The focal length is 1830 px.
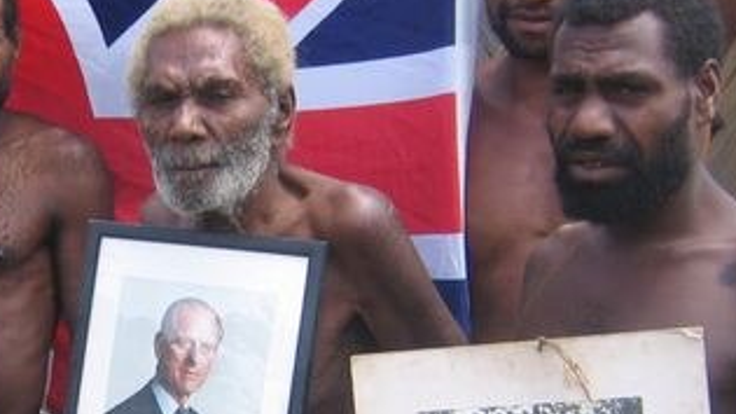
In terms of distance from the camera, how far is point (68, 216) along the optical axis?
395 centimetres

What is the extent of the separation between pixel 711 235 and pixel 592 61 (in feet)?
1.04

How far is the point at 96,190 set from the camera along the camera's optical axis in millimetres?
4002

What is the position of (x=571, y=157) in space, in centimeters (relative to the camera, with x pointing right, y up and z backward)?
(31, 7, -281)

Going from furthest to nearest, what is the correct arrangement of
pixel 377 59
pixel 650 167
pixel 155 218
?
pixel 377 59, pixel 155 218, pixel 650 167

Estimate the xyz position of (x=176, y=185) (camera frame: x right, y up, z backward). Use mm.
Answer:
(-336, 37, -3207)

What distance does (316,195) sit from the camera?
11.1 feet

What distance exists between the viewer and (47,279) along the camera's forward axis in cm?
399

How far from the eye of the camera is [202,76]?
321 cm

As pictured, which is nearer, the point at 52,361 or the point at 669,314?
the point at 669,314

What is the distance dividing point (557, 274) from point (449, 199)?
91cm

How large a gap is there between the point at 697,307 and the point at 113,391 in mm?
1031

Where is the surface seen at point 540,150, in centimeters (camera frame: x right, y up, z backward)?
(36, 12, -382)

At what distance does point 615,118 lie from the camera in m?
2.77

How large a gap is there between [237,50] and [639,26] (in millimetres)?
782

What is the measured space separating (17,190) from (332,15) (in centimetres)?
86

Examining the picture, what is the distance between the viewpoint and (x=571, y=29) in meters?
2.85

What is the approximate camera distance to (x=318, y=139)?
4281 mm

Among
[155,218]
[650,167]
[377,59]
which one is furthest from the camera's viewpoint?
[377,59]

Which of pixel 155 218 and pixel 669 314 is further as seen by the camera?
pixel 155 218

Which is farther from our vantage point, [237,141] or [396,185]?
[396,185]

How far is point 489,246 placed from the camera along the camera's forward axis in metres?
3.86

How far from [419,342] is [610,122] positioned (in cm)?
76
